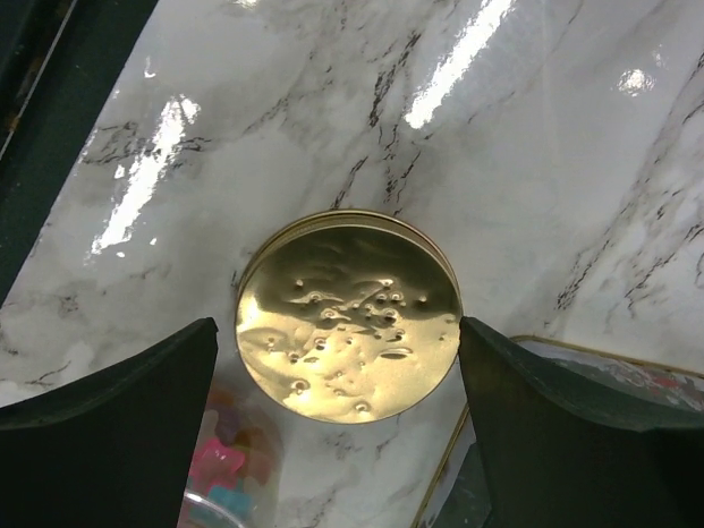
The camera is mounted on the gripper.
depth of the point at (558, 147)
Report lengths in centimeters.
15.0 cm
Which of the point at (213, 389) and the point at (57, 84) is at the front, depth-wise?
the point at (57, 84)
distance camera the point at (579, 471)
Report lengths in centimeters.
6.9 cm
